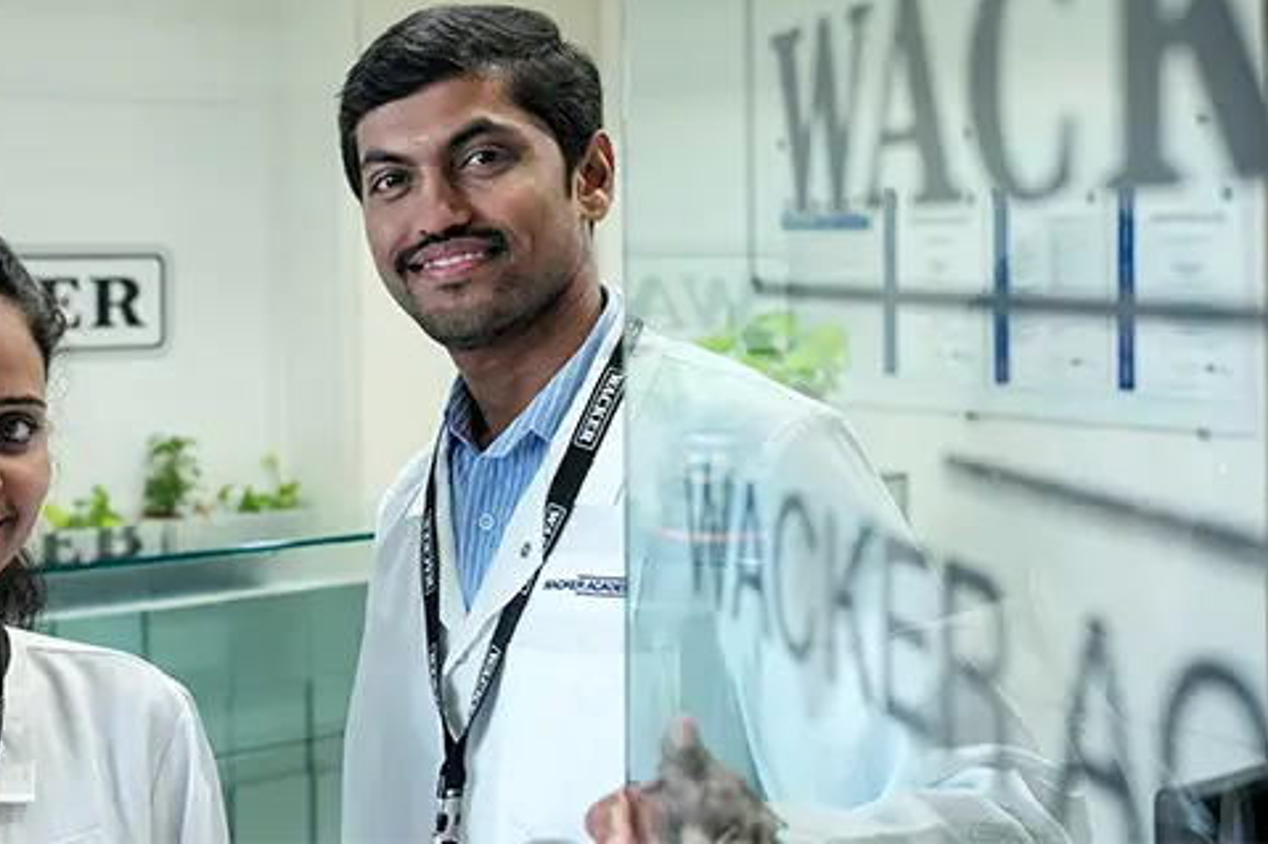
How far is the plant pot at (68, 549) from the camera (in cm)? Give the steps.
Edge pixels: (44, 548), (99, 546)
True size ≈ 9.3 cm
Apparent size = sqrt((99 - 44)^2 + (548 - 546)^2) = 55 px
Focal length ≈ 1710 px
Distance = focal length * true size / apparent size = 1710 * 9.3 / 55 = 289.1 cm
